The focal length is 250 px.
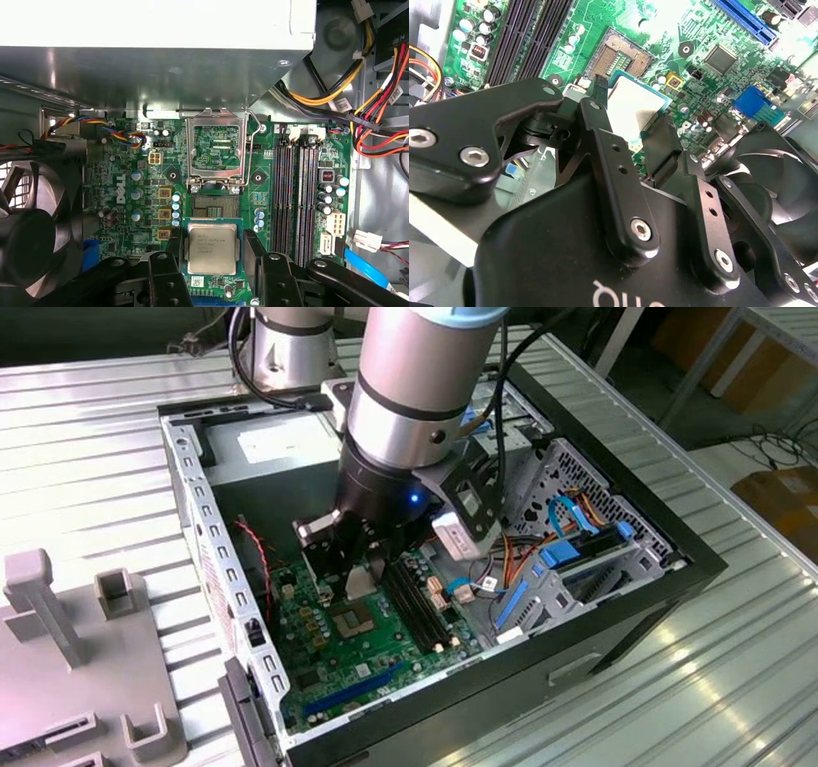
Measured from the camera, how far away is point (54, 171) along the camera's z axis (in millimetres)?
154

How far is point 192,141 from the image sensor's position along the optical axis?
209 millimetres

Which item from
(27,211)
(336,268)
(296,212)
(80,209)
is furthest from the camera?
(296,212)

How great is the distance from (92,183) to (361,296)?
20.9 centimetres

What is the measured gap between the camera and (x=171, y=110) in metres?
0.228

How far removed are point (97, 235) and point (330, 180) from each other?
0.689 ft

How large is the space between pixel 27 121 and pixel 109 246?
4.90 inches

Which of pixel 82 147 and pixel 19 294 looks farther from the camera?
pixel 82 147

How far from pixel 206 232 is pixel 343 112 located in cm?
16.5

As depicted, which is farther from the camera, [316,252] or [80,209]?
[316,252]

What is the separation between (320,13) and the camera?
224 millimetres

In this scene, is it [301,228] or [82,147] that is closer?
[82,147]

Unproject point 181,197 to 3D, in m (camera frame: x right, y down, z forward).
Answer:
(-0.019, 0.035, 0.224)

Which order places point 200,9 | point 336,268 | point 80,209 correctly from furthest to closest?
point 80,209, point 336,268, point 200,9

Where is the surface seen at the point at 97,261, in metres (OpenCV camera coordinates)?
(-0.095, 0.093, 0.227)

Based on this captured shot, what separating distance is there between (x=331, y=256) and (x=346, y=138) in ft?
0.347

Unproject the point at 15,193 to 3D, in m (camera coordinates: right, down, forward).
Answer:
(-0.111, 0.021, 0.148)

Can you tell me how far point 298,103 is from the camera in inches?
8.10

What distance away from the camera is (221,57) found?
3.50 inches

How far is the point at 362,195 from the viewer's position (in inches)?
9.21

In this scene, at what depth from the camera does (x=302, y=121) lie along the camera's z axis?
0.745 ft

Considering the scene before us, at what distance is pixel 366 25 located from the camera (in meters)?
0.212

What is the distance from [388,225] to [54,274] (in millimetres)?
282
